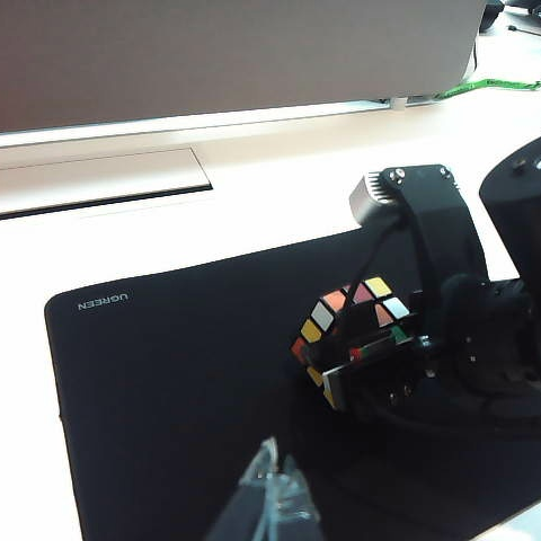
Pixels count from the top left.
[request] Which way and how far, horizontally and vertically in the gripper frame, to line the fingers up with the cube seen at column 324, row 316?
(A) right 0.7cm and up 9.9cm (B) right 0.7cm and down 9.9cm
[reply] (B) right 0.7cm and down 9.9cm
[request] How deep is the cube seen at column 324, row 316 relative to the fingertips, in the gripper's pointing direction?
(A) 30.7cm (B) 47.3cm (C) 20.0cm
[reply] (C) 20.0cm
